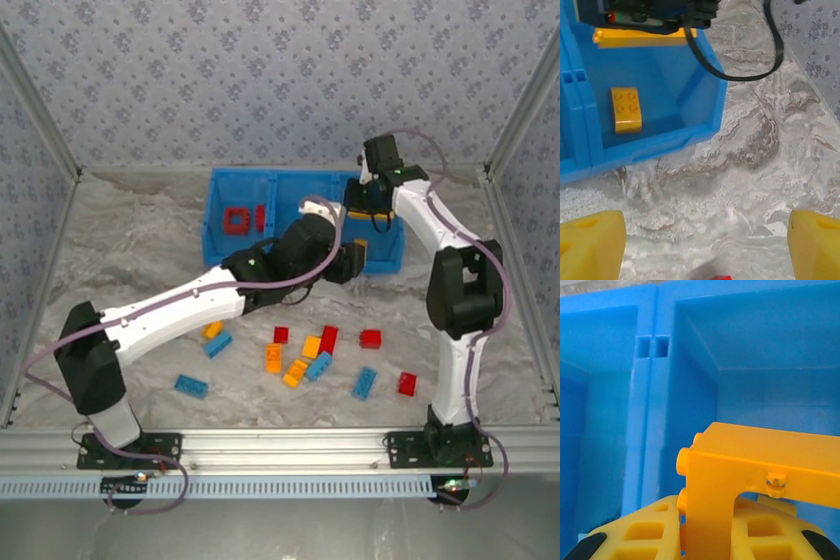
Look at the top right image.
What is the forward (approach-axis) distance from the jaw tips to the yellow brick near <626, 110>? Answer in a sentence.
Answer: The remaining forward travel before the fingers are even with the yellow brick near <626, 110> is 0.25 meters.
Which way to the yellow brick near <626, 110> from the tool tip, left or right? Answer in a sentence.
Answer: Relative to the gripper, the yellow brick near <626, 110> is on the left.
